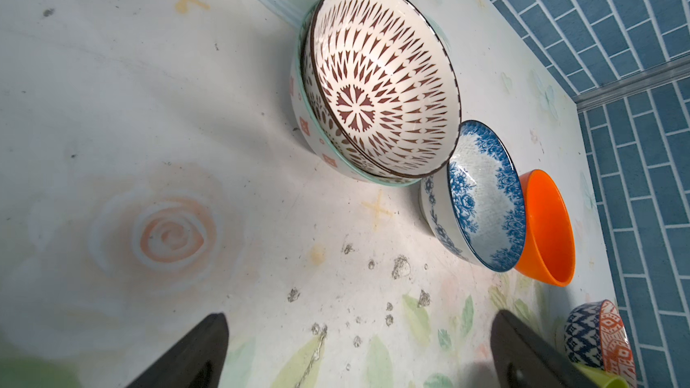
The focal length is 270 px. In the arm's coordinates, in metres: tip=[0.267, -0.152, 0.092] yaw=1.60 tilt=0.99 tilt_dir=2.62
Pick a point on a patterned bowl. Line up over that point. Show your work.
Patterned bowl: at (470, 195)
Going straight down, the gripper lands at: (267, 292)
Gap right in the image ≈ 0.189 m
Gap up in the image ≈ 0.072 m
Image right, in the arm's axes = (cos(yaw), sin(yaw)) = (cos(1.60), sin(1.60)) = (-0.029, 1.000)
Image up, in the arm's axes = (-sin(yaw), cos(yaw)) = (-1.000, -0.029)
Move = gap right × image right + gap up × image up = 0.189 × (-0.029, 1.000) + 0.072 × (-1.000, -0.029) = (-0.077, 0.187) m
New position = tip + move = (0.267, -0.152) + (-0.077, 0.187) = (0.190, 0.035) m
Distance to move = √((-0.077)² + 0.187²) = 0.202 m
Lined up already (within 0.02 m)? 0.202 ≥ 0.02, so no
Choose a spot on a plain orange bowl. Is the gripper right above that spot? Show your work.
Plain orange bowl: at (555, 243)
Going straight down, the gripper lands at: (267, 292)
Gap right in the image ≈ 0.300 m
Gap up in the image ≈ 0.031 m
Image right, in the arm's axes = (cos(yaw), sin(yaw)) = (cos(1.60), sin(1.60)) = (-0.029, 1.000)
Image up, in the arm's axes = (-sin(yaw), cos(yaw)) = (-1.000, -0.029)
Move = gap right × image right + gap up × image up = 0.300 × (-0.029, 1.000) + 0.031 × (-1.000, -0.029) = (-0.040, 0.299) m
New position = tip + move = (0.267, -0.152) + (-0.040, 0.299) = (0.227, 0.147) m
Distance to move = √((-0.040)² + 0.299²) = 0.302 m
Lined up (within 0.02 m)? 0.302 ≥ 0.02, so no
